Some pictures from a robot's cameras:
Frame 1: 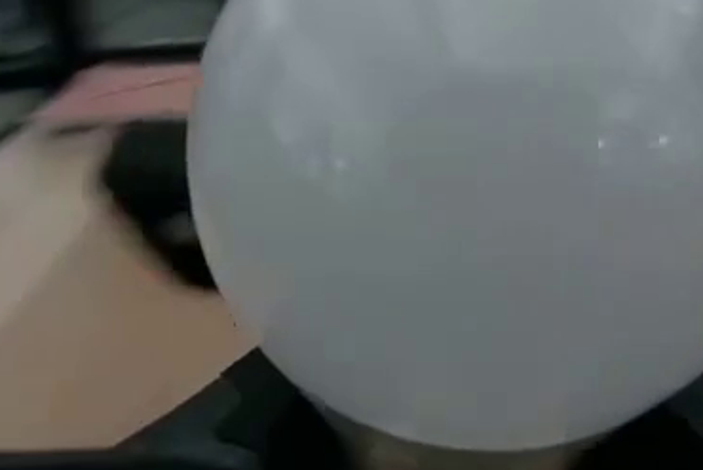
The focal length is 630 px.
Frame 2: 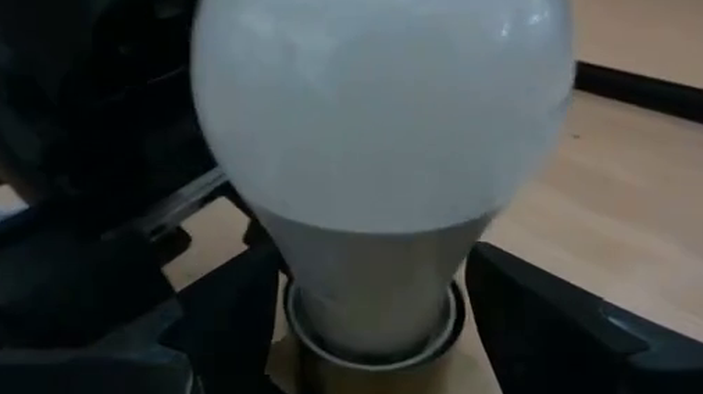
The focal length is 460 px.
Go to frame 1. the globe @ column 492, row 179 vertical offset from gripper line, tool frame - Up 1.5 in
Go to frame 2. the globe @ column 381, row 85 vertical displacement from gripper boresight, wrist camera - Up 1.9 in
